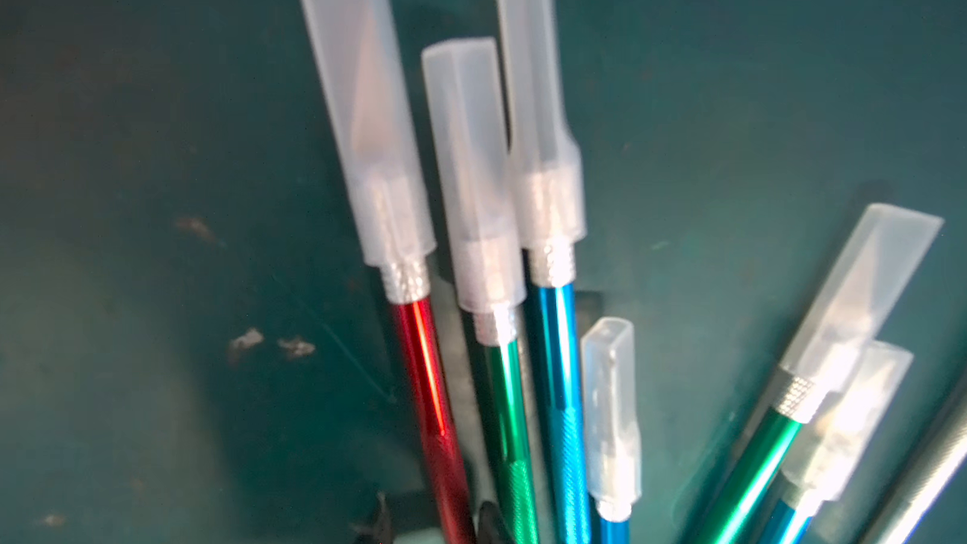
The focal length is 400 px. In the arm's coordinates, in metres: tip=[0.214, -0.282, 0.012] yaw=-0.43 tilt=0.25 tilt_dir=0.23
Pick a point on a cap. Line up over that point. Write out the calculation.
Cap: at (362, 103)
Where the gripper would land: (434, 503)
Gap right in the image ≈ -0.011 m
Gap up in the image ≈ 0.082 m
Image right, in the arm's axes = (cos(yaw), sin(yaw)) = (cos(-0.43), sin(-0.43)) = (0.909, -0.417)
Image up, in the arm's axes = (-sin(yaw), cos(yaw)) = (0.417, 0.909)
Move = gap right × image right + gap up × image up = -0.011 × (0.909, -0.417) + 0.082 × (0.417, 0.909) = (0.024, 0.079) m
New position = tip + move = (0.214, -0.282) + (0.024, 0.079) = (0.238, -0.203) m
Length of the move = √(0.024² + 0.079²) = 0.083 m
Lined up before moving (within 0.02 m)? 0.083 ≥ 0.02, so no
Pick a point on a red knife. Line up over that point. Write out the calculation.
Red knife: at (429, 385)
Where the gripper would land: (434, 503)
Gap right in the image ≈ -0.002 m
Gap up in the image ≈ 0.033 m
Image right, in the arm's axes = (cos(yaw), sin(yaw)) = (cos(-0.43), sin(-0.43)) = (0.909, -0.417)
Image up, in the arm's axes = (-sin(yaw), cos(yaw)) = (0.417, 0.909)
Move = gap right × image right + gap up × image up = -0.002 × (0.909, -0.417) + 0.033 × (0.417, 0.909) = (0.012, 0.031) m
New position = tip + move = (0.214, -0.282) + (0.012, 0.031) = (0.226, -0.251) m
Length of the move = √(0.012² + 0.031²) = 0.033 m
Lined up before moving (within 0.02 m)? 0.033 ≥ 0.02, so no
